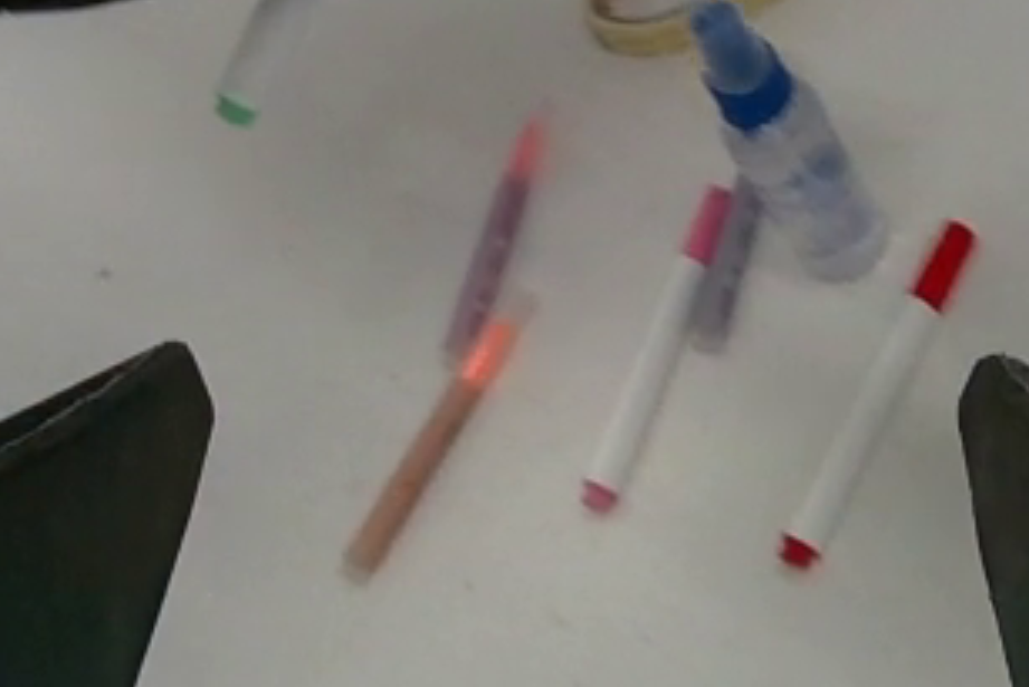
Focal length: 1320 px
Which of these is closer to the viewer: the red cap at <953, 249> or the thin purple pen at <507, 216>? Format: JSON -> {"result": "red cap"}
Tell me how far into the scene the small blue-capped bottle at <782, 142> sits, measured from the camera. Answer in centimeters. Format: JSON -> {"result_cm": 38.3}
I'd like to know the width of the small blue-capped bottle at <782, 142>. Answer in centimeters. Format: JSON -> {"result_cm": 3.1}
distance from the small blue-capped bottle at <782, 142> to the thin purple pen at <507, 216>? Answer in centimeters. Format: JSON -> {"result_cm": 16.3}
